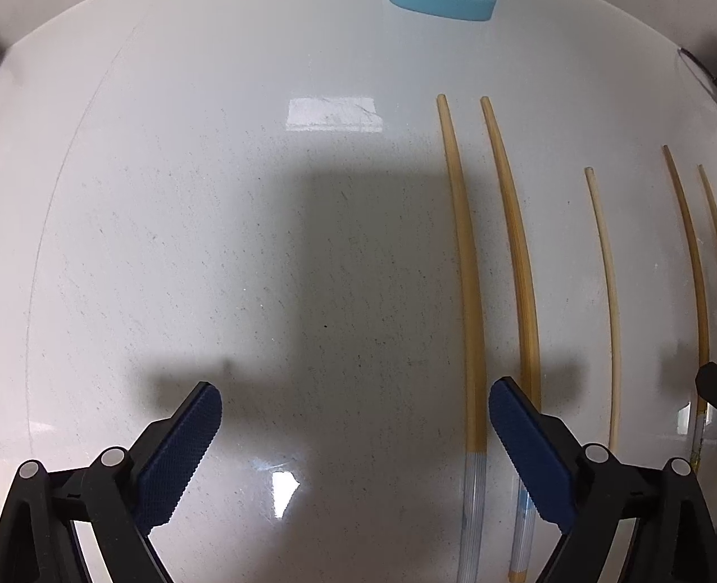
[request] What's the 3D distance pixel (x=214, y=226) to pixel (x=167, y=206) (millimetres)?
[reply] Close to 28 mm.
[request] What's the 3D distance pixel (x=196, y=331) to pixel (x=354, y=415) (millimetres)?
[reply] Close to 68 mm.
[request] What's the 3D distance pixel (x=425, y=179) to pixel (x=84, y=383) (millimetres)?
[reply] Close to 177 mm.
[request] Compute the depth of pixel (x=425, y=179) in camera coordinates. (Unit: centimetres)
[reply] Somewhere near 14.0 cm.
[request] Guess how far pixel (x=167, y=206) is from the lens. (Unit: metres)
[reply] Somewhere near 0.132 m.
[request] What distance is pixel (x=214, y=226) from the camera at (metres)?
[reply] 0.131 m or so.
